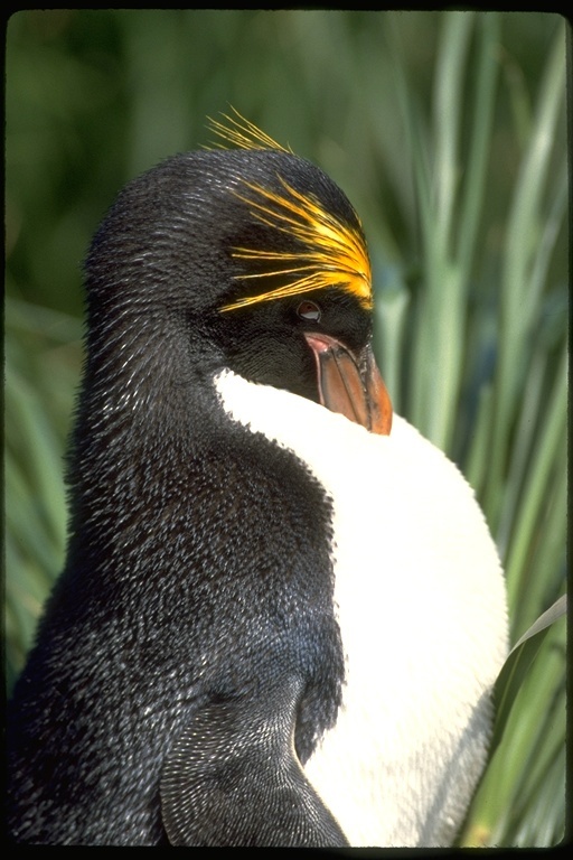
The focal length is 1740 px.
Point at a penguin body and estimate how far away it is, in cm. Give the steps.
Pixel: (249, 547)
Edges: (226, 155), (265, 843)
Span in pixels = √((265 − 226)² + (843 − 155)²) = 689 px
Real span ≈ 33.0 cm
Distance from the camera = focal length × real span / span in pixels = 1740 × 33.0 / 689 = 83.3 cm
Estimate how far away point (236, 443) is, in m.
0.84
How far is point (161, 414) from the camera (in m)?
0.83
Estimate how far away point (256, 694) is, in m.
0.82
